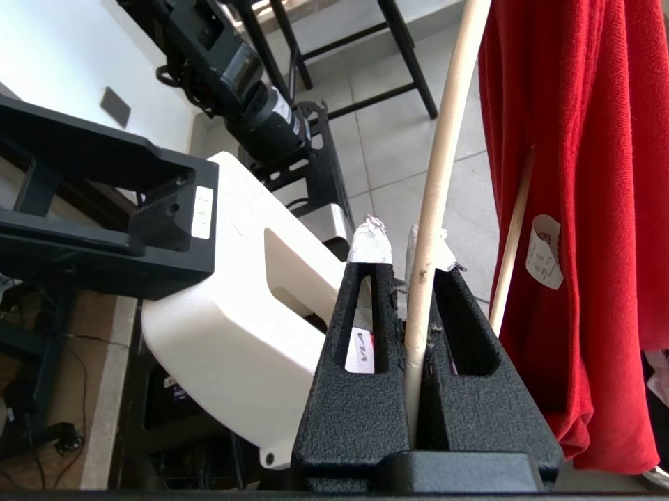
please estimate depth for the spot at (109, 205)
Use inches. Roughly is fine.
approx. 53 inches
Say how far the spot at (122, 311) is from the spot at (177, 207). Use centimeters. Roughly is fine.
approx. 131 centimeters
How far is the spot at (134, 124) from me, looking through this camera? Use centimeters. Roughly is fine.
approx. 142 centimeters
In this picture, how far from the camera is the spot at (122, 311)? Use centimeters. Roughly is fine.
approx. 145 centimeters
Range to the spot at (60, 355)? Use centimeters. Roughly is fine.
approx. 137 centimeters
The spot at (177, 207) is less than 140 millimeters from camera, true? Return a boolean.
false
